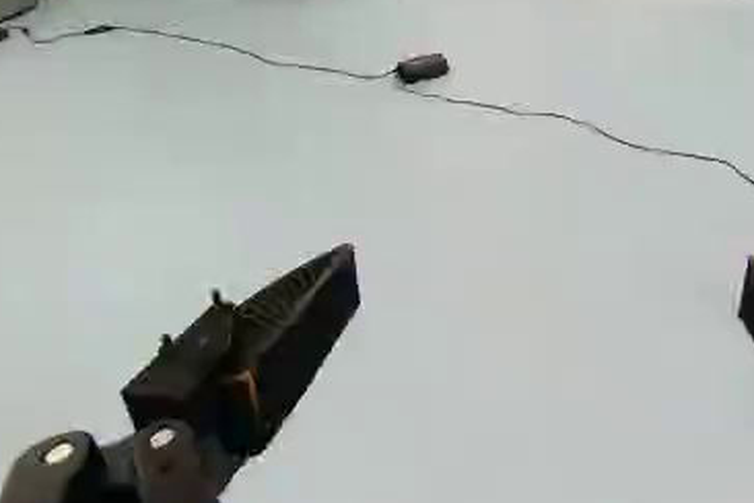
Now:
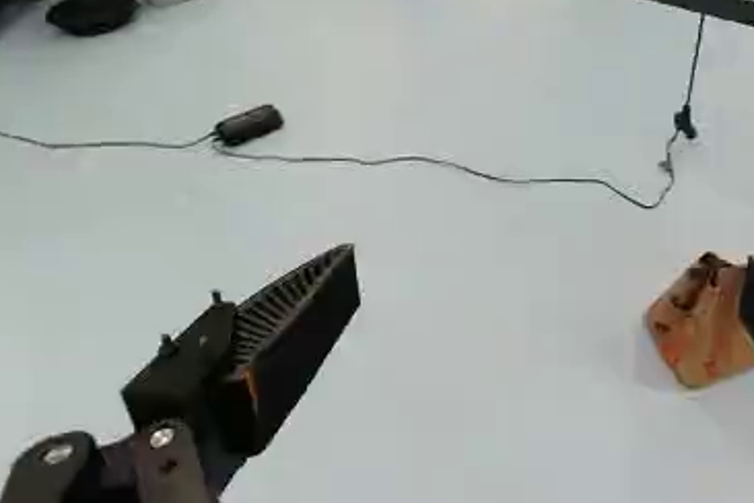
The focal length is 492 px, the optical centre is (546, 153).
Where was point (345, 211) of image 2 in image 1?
[491, 154]
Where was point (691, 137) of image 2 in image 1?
out of view
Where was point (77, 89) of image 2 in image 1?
[291, 23]
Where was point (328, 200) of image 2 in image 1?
[482, 137]
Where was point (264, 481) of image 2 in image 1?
[424, 333]
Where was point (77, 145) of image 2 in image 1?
[292, 65]
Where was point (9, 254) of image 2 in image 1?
[242, 136]
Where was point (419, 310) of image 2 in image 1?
[552, 235]
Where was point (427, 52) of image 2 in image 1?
[572, 29]
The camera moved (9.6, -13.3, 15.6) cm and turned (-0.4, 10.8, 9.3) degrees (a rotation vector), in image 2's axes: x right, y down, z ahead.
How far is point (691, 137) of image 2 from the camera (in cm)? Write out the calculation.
In image 1: out of view, so can't triangulate
Depth ≈ 150.7 cm
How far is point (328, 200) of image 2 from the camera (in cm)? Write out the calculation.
In image 1: (482, 137)
Lens distortion: small
Without the rotation = (482, 137) rotated by (0.4, -10.8, -9.3) degrees = (382, 152)
Shift in x = 382 - 328 = 54 px
Pixels from centre = 382 - 546 = -164 px
Depth = (focal length * move right - pixels from centre * move ahead) / shift = (492 * 9.6 - (-164) * 15.6) / 54 = (4723.2 - (-2558.4)) / 54 = 7281.6 / 54 = 134.8 cm
